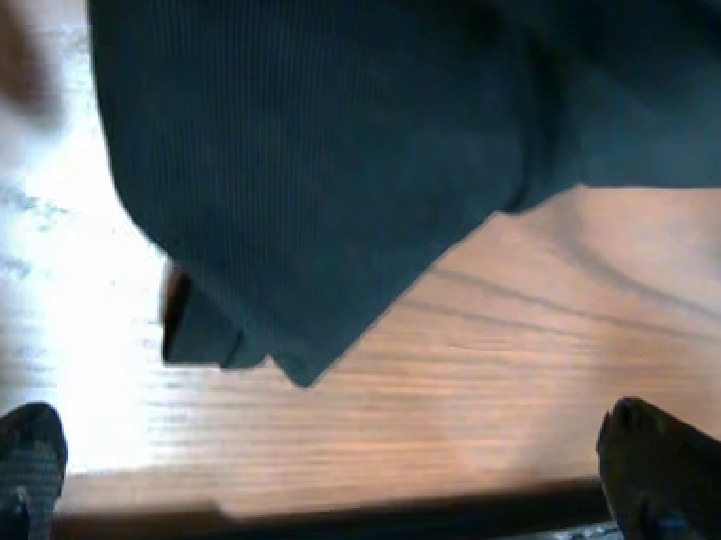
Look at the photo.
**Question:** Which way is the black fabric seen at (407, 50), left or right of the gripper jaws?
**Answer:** Looks like right.

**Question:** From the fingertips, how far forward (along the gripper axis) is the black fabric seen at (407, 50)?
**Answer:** About 4.9 centimeters, forward only.

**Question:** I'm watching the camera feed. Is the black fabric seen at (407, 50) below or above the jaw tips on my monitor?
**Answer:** The black fabric seen at (407, 50) appears above the jaw tips in the frame.

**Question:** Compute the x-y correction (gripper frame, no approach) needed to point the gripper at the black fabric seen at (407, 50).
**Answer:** You'd move 1.5 centimeters to the right and 4.9 centimeters up.

